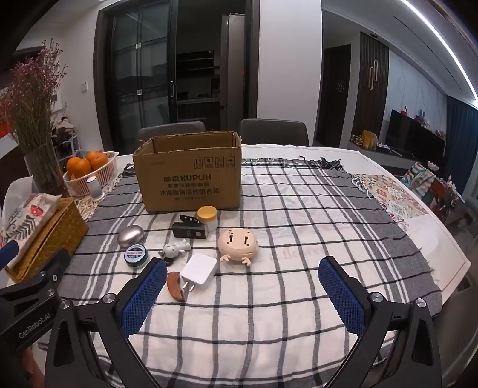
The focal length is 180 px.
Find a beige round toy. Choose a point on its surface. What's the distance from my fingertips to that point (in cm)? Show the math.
Where the fingertips would meet: at (243, 256), depth ≈ 12.9 cm
Beige round toy: at (238, 243), depth ≈ 30.0 cm
Forward = object depth - fingertip depth = 30.0 - 12.9 = 17.1 cm
Right of the fingertips ≈ -0.7 cm
Down from the fingertips ≈ 2.6 cm
Total distance = √(forward² + right² + down²) = √(17.1² + (-0.7)² + 2.6²) = 17.3 cm
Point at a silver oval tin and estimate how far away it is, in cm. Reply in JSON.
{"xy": [131, 236], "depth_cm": 31.6}
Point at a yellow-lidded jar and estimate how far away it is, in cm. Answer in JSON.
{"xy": [208, 217], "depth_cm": 34.8}
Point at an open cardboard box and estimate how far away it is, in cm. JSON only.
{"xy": [190, 176], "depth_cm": 36.2}
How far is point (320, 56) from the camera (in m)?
1.145
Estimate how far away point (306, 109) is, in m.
1.470
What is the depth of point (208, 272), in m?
0.267
